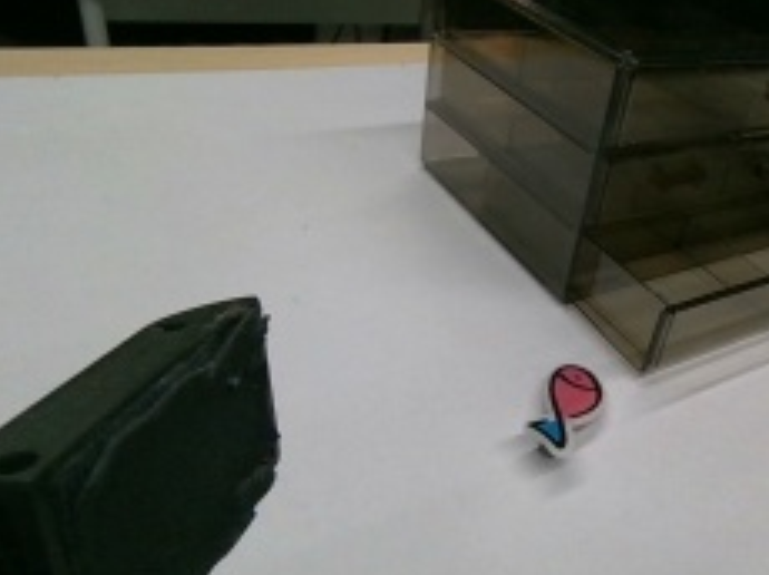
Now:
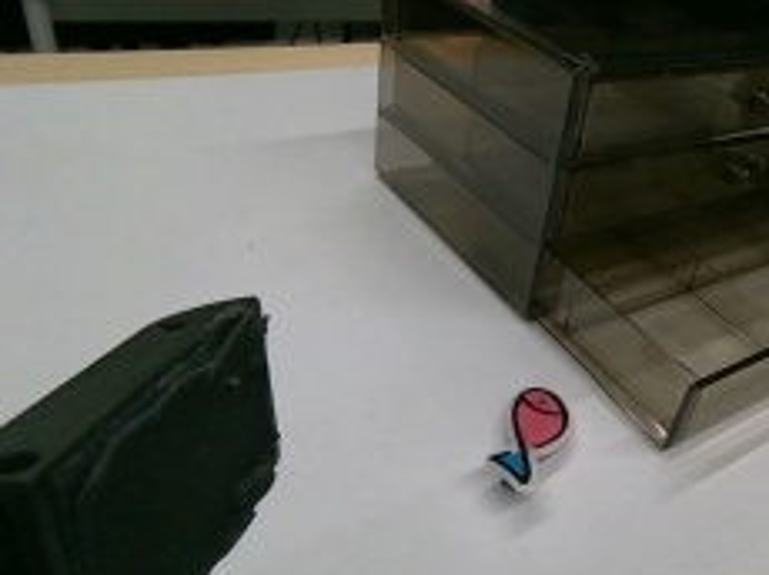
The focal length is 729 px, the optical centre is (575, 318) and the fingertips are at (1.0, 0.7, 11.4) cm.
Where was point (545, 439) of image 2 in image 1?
[580, 410]
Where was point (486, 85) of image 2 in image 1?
[532, 80]
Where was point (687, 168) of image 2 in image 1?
[720, 163]
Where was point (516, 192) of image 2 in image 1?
[557, 181]
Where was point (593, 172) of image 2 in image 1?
[631, 163]
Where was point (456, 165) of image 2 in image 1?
[500, 156]
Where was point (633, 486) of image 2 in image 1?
[662, 454]
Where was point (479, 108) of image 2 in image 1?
[525, 101]
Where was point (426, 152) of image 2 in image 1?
[471, 143]
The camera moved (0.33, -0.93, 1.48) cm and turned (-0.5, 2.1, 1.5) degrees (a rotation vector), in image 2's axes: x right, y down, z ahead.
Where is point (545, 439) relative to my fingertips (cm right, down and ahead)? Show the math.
Same point in image 1: (580, 410)
Lens distortion: small
Corrected for the turn = (580, 410) rotated by (0.5, -2.1, -1.5) degrees = (556, 404)
Disparity in y = 404 - 439 = -35 px
Pixels from centre = 404 - 318 = 86 px
Depth = (focal length * move down - pixels from centre * move ahead) / disparity = (729 * (-0.93) - 86 * 1.48) / (-35) = (-677.97 - 127.28) / (-35) = -805.25 / (-35) = 23.0 cm
Right of the camera = (x - centre x) * depth / focal length = (545 - 575) * 23.0 / 729 = -0.9 cm
Down from the camera = (y - centre y) * depth / focal length = (439 - 318) * 23.0 / 729 = 3.8 cm
From the fingertips = (right, down, depth) - fingertips = (-0.9, 3.8, 23.0) - (1.0, 0.7, 11.4) = (-1.9, 3.1, 11.6) cm
Would the fingertips close on that exact spot? no
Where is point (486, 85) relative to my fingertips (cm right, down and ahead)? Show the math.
Same point in image 1: (532, 80)
Lens distortion: small
Corrected for the turn = (532, 80) rotated by (0.5, -2.1, -1.5) degrees = (499, 74)
Disparity in x = 499 - 486 = 13 px
Pixels from centre = 499 - 575 = -76 px
Depth = (focal length * move right - pixels from centre * move ahead) / disparity = (729 * 0.33 - (-76) * 1.48) / 13 = (240.57 - (-112.48)) / 13 = 353.05 / 13 = 27.2 cm
Right of the camera = (x - centre x) * depth / focal length = (486 - 575) * 27.2 / 729 = -3.3 cm
Down from the camera = (y - centre y) * depth / focal length = (85 - 318) * 27.2 / 729 = -8.7 cm
From the fingertips = (right, down, depth) - fingertips = (-3.3, -8.7, 27.2) - (1.0, 0.7, 11.4) = (-4.3, -9.4, 15.8) cm
Would the fingertips close on that exact spot? no
